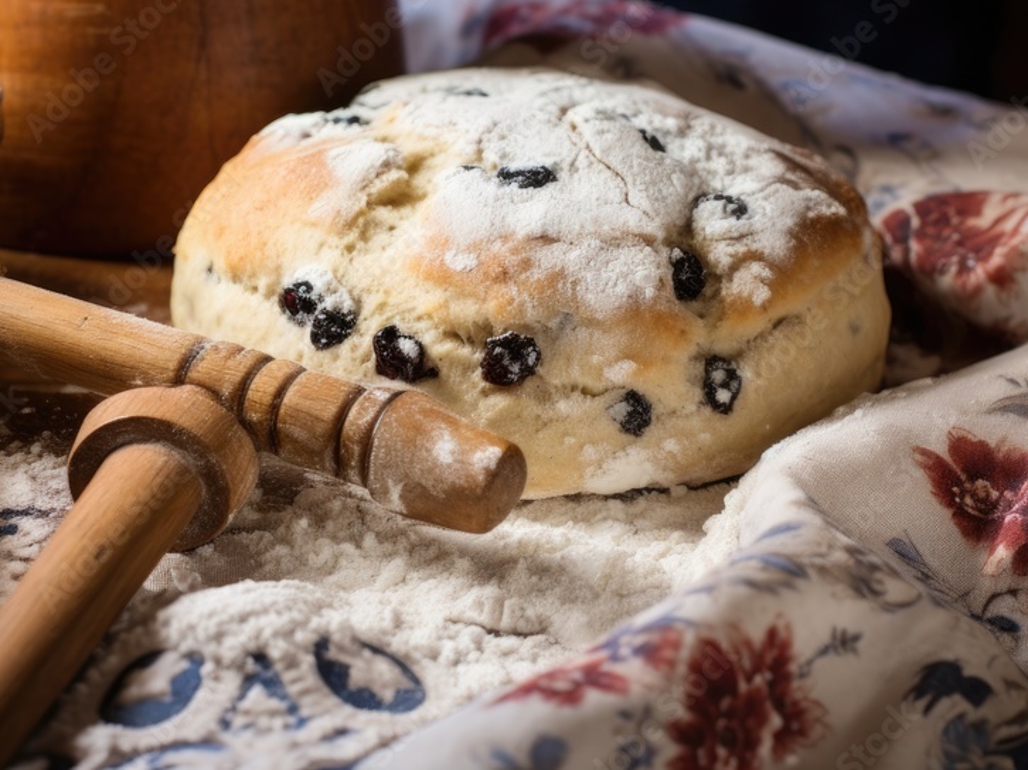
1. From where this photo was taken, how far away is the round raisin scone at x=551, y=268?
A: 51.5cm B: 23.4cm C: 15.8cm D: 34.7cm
D
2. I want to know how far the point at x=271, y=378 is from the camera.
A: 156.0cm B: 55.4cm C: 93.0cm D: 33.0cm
D
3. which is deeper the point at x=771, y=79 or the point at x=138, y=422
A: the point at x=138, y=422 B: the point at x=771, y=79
B
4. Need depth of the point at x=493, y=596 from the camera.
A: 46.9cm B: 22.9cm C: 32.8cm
C
